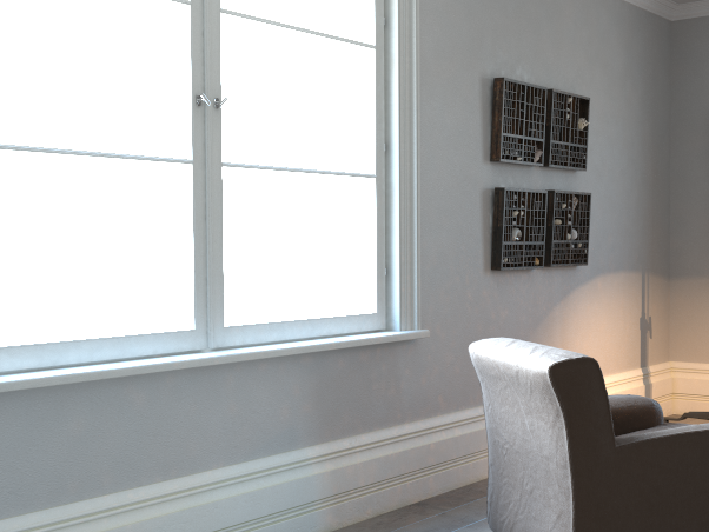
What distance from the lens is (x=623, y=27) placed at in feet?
21.8

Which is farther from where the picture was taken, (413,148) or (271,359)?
(413,148)

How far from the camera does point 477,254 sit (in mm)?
5219

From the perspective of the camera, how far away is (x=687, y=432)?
11.4 feet

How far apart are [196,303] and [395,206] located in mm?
1270

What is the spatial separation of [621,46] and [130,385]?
14.3ft

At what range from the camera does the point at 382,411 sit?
456cm

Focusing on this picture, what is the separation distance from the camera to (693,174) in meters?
7.20

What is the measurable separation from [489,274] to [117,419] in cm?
248

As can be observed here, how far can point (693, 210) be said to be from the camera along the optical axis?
721cm

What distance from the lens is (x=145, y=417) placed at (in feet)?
11.3

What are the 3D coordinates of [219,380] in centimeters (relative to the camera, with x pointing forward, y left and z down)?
(374, 49, 42)

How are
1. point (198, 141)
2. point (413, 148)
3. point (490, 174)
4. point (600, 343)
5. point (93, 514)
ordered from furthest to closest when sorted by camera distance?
point (600, 343) > point (490, 174) > point (413, 148) > point (198, 141) > point (93, 514)

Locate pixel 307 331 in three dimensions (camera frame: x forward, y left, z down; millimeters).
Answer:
(4206, 189, 264)

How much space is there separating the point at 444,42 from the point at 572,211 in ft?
4.72

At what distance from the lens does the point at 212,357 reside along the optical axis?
3.62 metres

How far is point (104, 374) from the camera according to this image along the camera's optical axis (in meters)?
3.22

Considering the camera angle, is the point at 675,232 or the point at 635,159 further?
the point at 675,232

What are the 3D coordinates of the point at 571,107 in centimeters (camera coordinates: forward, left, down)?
(589, -119, -87)

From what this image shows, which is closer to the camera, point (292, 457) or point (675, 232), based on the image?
point (292, 457)

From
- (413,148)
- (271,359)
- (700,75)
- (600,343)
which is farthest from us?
(700,75)

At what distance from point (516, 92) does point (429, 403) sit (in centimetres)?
166

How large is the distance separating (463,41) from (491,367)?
6.23 ft
